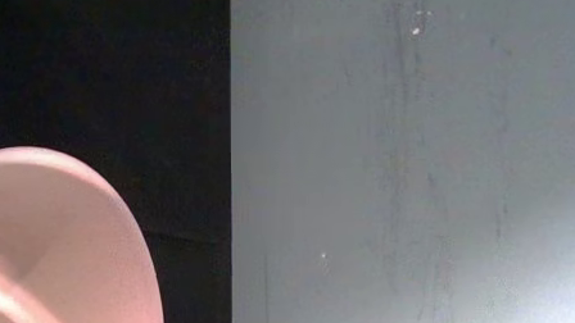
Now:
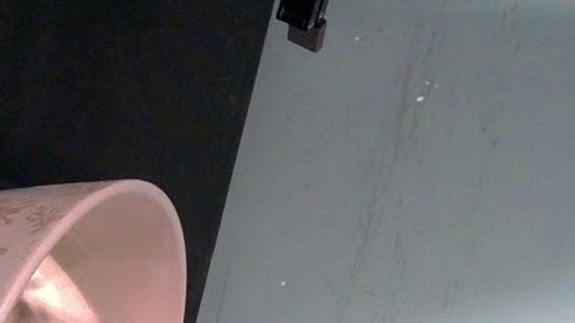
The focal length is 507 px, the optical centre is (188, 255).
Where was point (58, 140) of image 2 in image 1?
hidden
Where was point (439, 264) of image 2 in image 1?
[482, 193]
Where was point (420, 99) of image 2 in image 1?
[416, 31]
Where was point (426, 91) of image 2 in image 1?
[421, 21]
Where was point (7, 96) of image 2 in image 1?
out of view
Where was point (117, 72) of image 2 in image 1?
[54, 75]
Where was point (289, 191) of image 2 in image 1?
[306, 162]
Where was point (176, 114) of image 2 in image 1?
[140, 106]
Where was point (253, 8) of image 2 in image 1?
out of view
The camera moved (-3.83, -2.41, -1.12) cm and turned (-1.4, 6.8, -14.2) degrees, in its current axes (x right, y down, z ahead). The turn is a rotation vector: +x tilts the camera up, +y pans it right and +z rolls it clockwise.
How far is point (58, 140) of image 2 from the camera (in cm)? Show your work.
In image 1: hidden, so can't triangulate
Depth ≈ 23.9 cm
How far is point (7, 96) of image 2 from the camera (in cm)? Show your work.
In image 1: out of view, so can't triangulate
Depth ≈ 20.1 cm
